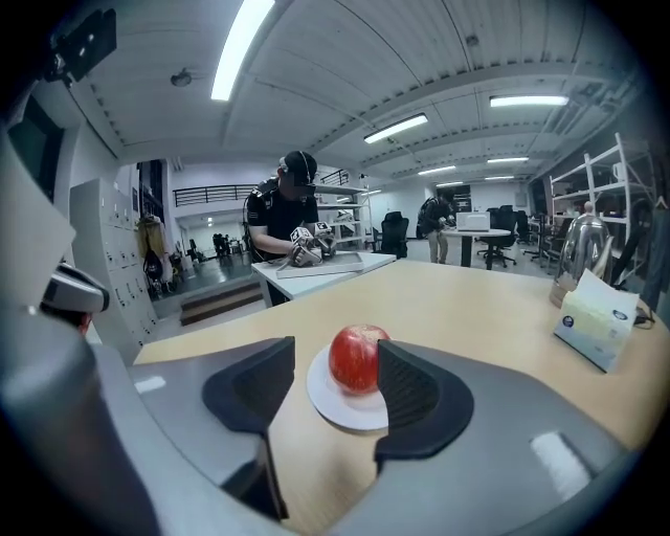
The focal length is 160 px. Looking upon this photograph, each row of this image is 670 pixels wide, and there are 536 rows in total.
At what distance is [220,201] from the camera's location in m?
6.34

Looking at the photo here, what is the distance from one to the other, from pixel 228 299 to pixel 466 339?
268.7cm

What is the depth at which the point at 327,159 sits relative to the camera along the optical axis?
3.78 metres

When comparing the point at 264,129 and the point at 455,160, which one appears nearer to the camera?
the point at 264,129

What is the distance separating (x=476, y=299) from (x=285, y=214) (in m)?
0.98

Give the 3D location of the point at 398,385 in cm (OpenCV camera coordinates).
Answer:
(2.9, 5.7, 6.1)

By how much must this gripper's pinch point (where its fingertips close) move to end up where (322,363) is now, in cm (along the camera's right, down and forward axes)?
(-1.3, 9.1, 9.7)

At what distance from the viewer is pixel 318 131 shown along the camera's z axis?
101.37 inches

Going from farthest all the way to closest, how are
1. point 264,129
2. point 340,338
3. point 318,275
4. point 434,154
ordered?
1. point 434,154
2. point 264,129
3. point 318,275
4. point 340,338

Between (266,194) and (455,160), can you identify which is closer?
(266,194)

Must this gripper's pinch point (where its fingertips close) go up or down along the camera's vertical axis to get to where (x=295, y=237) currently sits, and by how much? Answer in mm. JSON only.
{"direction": "up", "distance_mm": 179}

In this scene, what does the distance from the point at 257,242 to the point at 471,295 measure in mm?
1007

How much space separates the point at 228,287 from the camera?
2294 millimetres

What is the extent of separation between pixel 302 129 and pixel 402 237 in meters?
2.70

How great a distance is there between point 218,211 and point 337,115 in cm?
709.1

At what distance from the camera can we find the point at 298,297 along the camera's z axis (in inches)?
19.27

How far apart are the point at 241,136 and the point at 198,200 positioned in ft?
18.36

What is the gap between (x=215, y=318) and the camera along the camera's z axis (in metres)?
1.79

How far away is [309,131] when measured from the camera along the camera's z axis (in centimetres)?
252.2

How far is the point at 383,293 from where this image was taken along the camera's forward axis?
1.405 ft

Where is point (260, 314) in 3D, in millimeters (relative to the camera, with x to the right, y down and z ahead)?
(-202, 136, 384)

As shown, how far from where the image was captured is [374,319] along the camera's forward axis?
1.032 feet

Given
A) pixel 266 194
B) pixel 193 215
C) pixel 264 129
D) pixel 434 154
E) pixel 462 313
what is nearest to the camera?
pixel 462 313

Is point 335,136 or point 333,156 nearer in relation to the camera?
point 335,136

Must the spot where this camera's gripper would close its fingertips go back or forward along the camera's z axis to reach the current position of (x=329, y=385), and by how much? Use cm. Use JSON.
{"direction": "forward", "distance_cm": 6.2}

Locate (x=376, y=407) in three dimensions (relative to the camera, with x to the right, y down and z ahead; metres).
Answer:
(0.042, 0.154, 0.131)

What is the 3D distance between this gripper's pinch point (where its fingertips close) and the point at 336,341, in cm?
6.9
